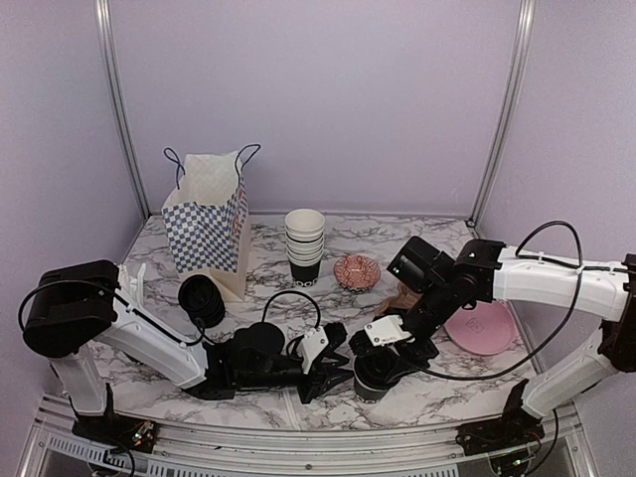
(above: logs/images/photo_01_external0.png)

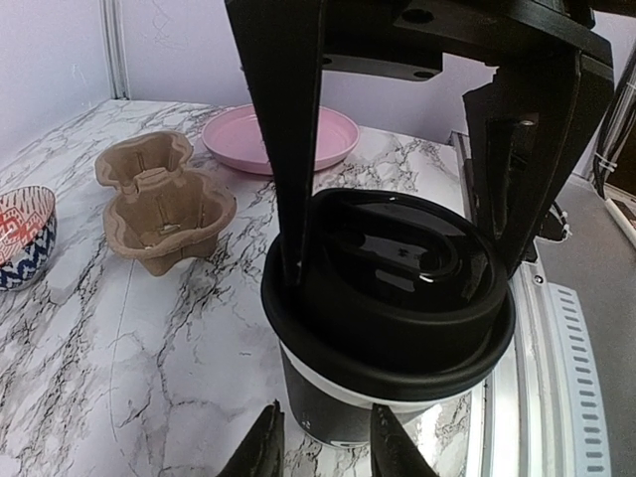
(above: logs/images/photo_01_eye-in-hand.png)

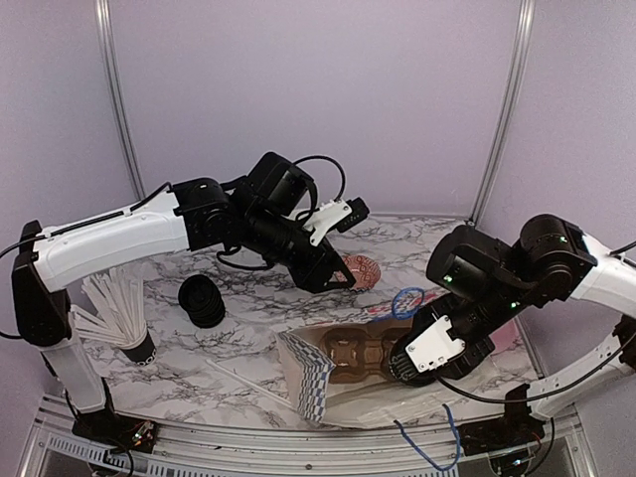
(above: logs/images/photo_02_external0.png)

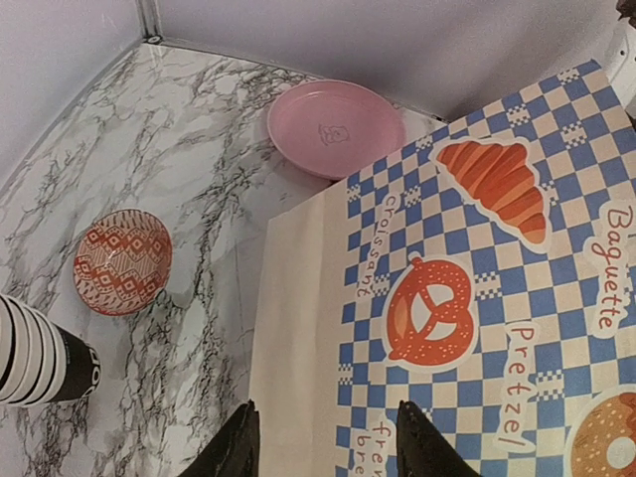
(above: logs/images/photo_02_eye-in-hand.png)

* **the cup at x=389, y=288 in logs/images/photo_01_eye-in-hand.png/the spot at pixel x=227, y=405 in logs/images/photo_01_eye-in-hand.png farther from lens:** The spot at pixel x=227, y=405 in logs/images/photo_01_eye-in-hand.png
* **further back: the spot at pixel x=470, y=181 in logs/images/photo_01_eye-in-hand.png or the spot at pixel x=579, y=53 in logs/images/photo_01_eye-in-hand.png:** The spot at pixel x=470, y=181 in logs/images/photo_01_eye-in-hand.png
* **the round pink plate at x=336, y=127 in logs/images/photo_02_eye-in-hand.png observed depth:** 48 cm
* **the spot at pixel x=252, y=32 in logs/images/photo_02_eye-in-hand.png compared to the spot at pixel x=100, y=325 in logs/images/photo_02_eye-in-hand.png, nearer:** The spot at pixel x=100, y=325 in logs/images/photo_02_eye-in-hand.png
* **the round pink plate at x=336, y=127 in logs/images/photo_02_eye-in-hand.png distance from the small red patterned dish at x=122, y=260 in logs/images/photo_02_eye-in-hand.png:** 34 cm
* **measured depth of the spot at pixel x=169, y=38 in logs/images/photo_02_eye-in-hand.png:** 59 cm
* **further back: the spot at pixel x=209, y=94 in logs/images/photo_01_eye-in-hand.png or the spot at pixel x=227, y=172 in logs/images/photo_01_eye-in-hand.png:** The spot at pixel x=209, y=94 in logs/images/photo_01_eye-in-hand.png
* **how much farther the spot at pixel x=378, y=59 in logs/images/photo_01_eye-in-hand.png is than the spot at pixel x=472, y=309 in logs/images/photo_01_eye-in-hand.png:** 2 cm
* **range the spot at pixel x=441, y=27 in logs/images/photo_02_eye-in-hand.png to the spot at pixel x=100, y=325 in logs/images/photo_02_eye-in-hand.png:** 65 cm
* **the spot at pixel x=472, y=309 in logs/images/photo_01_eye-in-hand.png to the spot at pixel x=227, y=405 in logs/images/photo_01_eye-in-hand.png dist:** 16 cm
